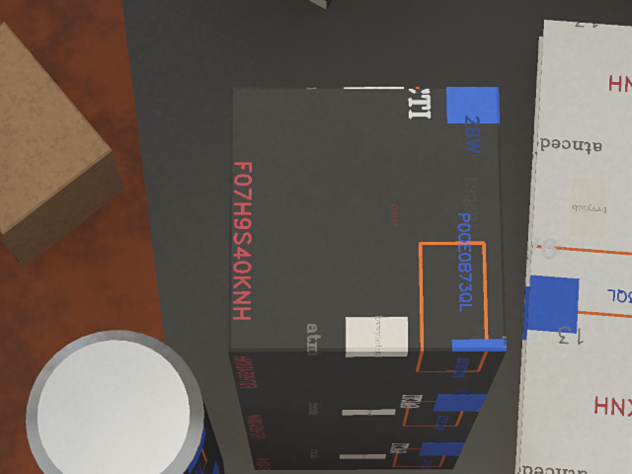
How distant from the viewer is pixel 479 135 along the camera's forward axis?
0.509 metres

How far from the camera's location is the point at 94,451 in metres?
0.562

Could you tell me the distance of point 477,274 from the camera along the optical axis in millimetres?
499

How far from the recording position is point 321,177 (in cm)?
50.6

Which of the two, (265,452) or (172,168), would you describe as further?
(172,168)

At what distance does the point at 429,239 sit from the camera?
1.644 ft

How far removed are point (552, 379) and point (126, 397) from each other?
0.184m

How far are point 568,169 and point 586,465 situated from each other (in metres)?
0.110

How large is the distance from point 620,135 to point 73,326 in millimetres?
215

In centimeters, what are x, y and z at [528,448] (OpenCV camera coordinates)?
(7.5, 7.5, 67.8)

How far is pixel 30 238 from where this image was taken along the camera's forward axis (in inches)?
27.29

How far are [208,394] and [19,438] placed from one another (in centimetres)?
7.1

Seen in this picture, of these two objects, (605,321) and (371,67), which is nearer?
(605,321)

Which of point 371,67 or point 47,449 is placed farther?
point 371,67

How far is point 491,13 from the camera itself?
742mm

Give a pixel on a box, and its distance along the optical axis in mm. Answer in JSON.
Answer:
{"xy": [364, 273], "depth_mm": 499}

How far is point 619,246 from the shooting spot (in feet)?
2.290

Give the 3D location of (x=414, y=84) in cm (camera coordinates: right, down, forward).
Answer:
(3.8, -5.9, 73.4)
